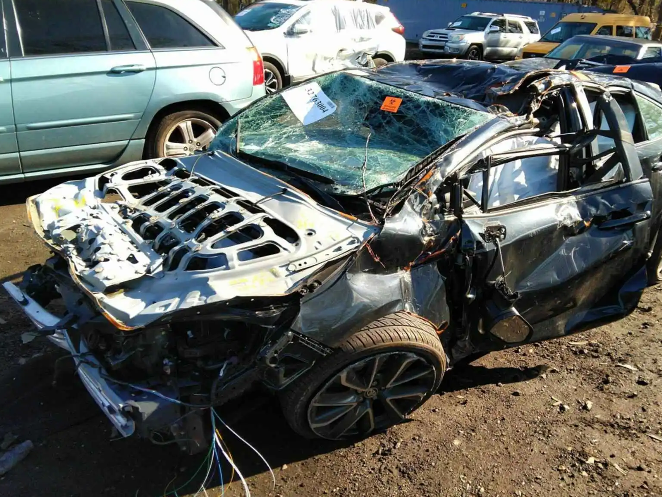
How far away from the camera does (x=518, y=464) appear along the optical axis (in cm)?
297

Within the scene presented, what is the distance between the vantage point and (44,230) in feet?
10.7

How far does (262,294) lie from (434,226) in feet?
3.40

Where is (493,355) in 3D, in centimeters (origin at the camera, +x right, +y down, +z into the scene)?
(107, 71, 387)

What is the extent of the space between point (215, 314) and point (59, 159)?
405 cm

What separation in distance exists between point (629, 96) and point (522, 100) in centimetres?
134

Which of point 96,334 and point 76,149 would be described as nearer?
point 96,334

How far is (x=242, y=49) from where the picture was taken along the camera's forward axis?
658cm

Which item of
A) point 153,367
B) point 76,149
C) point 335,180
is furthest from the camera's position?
point 76,149

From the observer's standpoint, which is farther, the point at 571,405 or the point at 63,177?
the point at 63,177

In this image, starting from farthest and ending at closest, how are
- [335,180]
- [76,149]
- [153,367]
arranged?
1. [76,149]
2. [335,180]
3. [153,367]

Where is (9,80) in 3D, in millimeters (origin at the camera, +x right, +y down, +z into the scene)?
(-2816, -1473, 5383)

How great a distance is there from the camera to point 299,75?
37.6 feet

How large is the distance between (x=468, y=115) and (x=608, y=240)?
1.23 m

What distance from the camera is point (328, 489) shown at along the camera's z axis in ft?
9.23

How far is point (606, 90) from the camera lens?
4.00 metres

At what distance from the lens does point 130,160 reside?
6.17 meters

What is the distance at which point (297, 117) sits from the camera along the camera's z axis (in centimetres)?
394

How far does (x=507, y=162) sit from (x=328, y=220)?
1140 millimetres

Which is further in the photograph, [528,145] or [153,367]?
[528,145]

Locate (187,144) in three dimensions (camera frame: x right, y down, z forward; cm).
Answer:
(-149, -108, 628)

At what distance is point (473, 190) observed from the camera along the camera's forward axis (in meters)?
3.24

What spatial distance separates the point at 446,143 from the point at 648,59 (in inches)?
326
